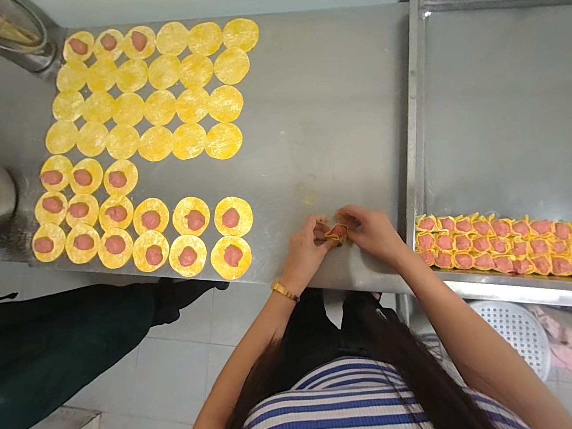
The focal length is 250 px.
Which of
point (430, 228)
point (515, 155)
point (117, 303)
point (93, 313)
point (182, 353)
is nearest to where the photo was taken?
point (430, 228)

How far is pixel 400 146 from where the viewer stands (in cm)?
49.2

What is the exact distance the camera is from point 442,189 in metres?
0.475

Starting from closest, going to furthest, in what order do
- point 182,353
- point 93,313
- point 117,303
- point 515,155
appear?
point 515,155 < point 93,313 < point 117,303 < point 182,353

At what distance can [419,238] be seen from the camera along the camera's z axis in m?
0.439

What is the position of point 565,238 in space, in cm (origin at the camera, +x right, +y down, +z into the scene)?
(46.0, 4.0, 40.8)

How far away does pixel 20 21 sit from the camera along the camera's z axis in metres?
0.554

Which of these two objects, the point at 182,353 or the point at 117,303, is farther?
the point at 182,353

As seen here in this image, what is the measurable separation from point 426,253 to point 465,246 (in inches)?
2.49

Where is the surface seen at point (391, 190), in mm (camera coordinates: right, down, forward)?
(208, -46, 489)

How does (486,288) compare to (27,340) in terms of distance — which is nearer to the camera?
(486,288)

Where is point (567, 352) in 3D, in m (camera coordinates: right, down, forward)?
(1.184, 0.581, 1.044)

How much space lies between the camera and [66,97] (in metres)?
0.598

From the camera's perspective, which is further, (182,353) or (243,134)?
(182,353)

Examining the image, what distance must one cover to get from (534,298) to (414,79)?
442 millimetres

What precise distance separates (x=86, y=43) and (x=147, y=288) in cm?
68.3

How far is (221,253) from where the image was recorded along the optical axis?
0.513 meters

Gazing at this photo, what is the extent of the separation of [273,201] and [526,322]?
0.818m

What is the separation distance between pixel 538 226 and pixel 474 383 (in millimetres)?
290

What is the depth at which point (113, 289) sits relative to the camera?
71.1cm

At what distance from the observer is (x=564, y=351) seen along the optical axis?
1.043 m

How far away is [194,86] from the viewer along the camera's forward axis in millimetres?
566

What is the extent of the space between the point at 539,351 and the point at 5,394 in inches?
49.39
